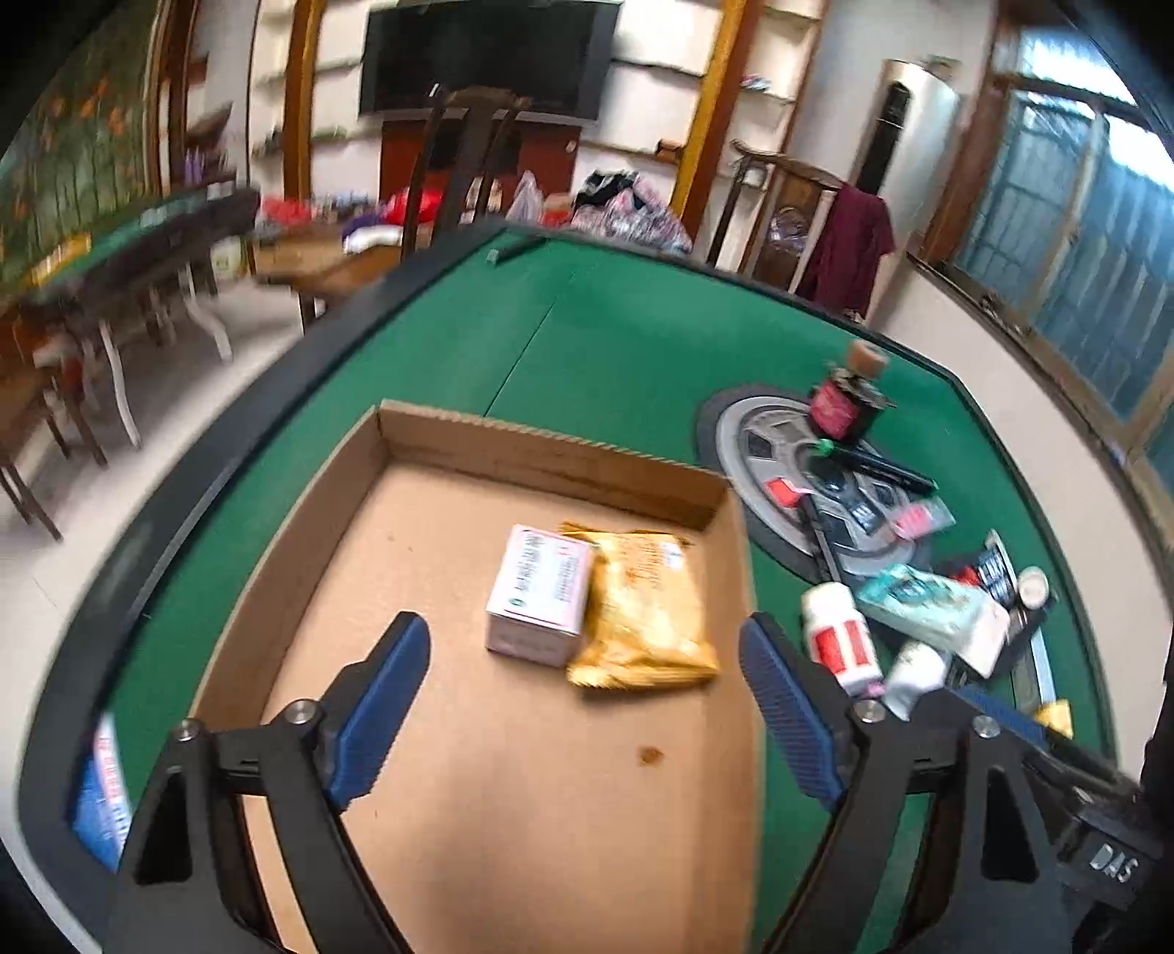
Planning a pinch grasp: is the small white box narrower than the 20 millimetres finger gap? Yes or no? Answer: No
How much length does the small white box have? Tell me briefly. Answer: 53 millimetres end to end.
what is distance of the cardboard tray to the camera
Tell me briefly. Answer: Close to 137 millimetres.
